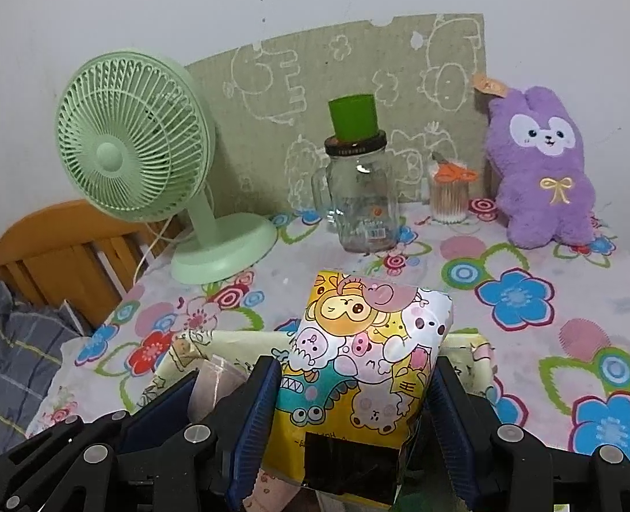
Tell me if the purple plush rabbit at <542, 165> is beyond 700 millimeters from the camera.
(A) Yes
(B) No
(B) No
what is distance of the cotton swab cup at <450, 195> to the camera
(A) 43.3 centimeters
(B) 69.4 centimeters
(A) 43.3 centimeters
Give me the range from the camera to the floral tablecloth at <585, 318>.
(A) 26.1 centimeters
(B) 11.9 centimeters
(A) 26.1 centimeters
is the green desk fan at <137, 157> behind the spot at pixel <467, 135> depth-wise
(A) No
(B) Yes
(A) No
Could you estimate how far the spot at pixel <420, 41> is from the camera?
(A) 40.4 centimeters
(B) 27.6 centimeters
(A) 40.4 centimeters
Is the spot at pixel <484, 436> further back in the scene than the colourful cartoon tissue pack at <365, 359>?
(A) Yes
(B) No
(B) No
